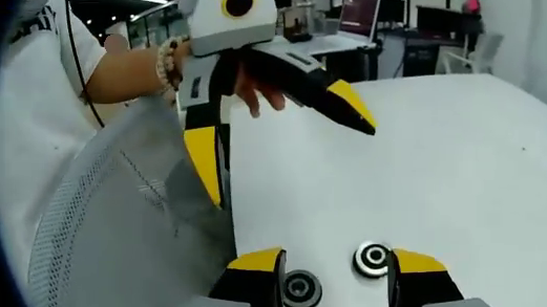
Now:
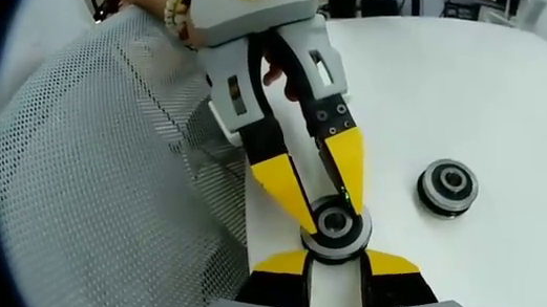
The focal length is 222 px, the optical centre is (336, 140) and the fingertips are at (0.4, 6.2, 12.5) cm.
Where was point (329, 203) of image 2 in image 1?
[295, 275]
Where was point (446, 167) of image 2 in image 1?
[371, 247]
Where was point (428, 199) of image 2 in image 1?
[360, 269]
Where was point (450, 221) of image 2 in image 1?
[378, 281]
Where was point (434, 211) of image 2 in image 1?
[365, 275]
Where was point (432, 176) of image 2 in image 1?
[361, 254]
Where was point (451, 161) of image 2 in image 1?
[376, 242]
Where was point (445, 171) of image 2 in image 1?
[370, 250]
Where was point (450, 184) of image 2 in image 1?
[374, 259]
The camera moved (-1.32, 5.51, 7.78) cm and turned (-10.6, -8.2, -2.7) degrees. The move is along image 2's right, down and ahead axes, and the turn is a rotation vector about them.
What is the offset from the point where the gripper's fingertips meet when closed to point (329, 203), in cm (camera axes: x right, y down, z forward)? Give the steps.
Same point in image 1: (295, 275)
Lens distortion: too large to triangulate
Depth by eye ≈ 13.2 cm
Right of the camera ≈ -0.5 cm
Down from the camera ≈ 3.9 cm
Offset = (right, down, depth) - fingertips = (-0.5, 3.9, 13.2) - (0.4, 6.2, 12.5) = (-0.9, -2.3, 0.7) cm
Between the fingers? no
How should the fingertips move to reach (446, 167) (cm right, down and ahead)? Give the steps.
Same point in image 1: (371, 247)
Lens distortion: too large to triangulate
Depth by eye ≈ 14.4 cm
Right of the camera ≈ 7.8 cm
Down from the camera ≈ 1.9 cm
Offset = (right, down, depth) - fingertips = (7.8, 1.9, 14.4) - (0.4, 6.2, 12.5) = (7.4, -4.3, 1.9) cm
Between the fingers? no
